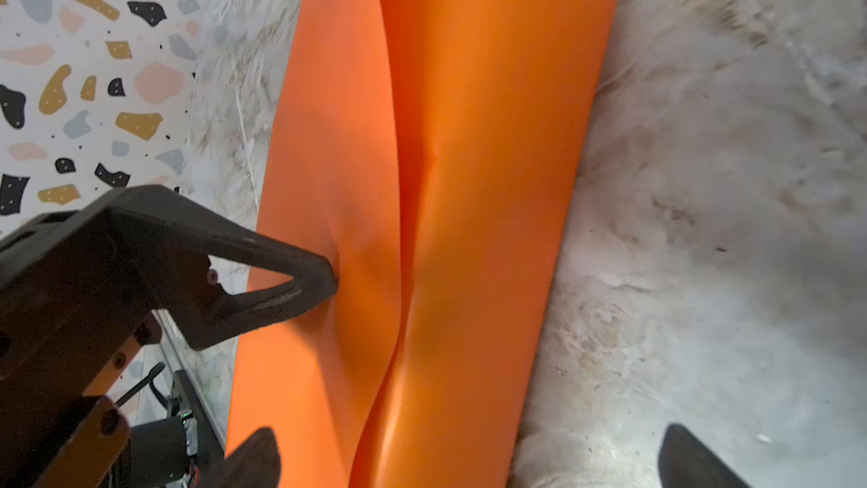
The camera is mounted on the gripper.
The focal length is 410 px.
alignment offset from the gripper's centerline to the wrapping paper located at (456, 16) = 5 millimetres to the left; 82 millimetres up
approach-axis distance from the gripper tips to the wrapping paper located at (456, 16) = 70 millimetres
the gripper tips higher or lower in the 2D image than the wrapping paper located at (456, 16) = lower
